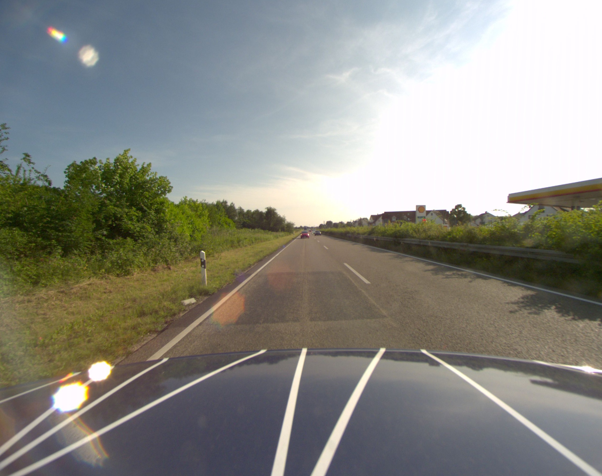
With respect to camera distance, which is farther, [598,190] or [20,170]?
[598,190]

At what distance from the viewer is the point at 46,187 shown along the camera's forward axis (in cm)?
833

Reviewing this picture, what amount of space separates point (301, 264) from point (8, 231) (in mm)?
10564

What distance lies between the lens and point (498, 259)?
7.79 metres

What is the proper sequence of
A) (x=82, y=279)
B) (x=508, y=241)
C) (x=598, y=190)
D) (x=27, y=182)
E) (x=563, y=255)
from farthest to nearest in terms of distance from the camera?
(x=598, y=190)
(x=27, y=182)
(x=508, y=241)
(x=82, y=279)
(x=563, y=255)

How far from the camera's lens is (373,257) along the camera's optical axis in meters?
12.8

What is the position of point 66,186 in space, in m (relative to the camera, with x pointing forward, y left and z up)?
(9.32, 9.29, 2.05)

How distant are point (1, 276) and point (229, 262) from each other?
25.0ft

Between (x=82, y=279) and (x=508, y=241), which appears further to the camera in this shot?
(x=508, y=241)

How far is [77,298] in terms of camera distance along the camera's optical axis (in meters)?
6.77

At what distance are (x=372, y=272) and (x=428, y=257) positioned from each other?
15.6 ft

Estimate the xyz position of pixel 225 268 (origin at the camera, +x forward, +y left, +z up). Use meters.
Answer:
(11.05, 3.58, -1.45)

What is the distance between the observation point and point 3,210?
6038 millimetres

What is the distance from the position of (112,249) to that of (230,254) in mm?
9540

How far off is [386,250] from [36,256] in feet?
53.7

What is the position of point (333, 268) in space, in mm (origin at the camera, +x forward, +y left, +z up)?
(9748, -1366, -1280)

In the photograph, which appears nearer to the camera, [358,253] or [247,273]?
[247,273]

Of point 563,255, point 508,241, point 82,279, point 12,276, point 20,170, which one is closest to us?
point 563,255

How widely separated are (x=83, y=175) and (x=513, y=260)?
1564 cm

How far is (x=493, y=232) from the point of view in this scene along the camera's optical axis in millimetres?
9907

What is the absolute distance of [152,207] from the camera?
13438mm

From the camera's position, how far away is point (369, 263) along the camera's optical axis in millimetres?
10601

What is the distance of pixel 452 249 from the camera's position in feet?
33.5
